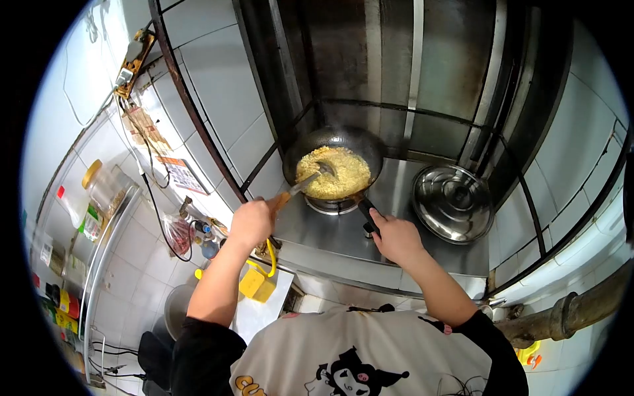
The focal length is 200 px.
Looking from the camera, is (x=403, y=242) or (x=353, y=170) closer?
(x=403, y=242)

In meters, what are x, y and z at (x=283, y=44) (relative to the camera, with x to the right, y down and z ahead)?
(-0.179, -0.572, 0.583)

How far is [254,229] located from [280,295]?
0.541 metres

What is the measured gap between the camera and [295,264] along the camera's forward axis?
68.9 centimetres

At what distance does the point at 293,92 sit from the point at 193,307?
781mm

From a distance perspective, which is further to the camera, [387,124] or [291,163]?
[387,124]

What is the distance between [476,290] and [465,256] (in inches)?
10.22

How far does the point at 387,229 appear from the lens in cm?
36.8

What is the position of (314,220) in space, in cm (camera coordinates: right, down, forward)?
(-7.2, 9.7, 88.3)

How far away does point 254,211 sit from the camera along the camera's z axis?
35.5 cm

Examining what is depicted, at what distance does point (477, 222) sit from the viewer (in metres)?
0.565

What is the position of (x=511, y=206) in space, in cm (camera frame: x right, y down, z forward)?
(60.2, 2.8, 48.0)

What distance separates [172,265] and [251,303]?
14.57 inches

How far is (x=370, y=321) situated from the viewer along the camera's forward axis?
297mm

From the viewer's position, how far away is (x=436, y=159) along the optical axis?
845 mm

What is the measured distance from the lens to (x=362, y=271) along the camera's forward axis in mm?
628

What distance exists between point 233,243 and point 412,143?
0.798 m

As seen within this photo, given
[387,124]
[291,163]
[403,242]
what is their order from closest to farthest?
1. [403,242]
2. [291,163]
3. [387,124]

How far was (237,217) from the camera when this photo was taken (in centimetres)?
34.8

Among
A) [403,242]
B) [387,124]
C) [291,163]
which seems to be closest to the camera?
[403,242]

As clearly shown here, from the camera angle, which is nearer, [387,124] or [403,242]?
[403,242]

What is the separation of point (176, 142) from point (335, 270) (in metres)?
0.584

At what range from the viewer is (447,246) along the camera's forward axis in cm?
80.0
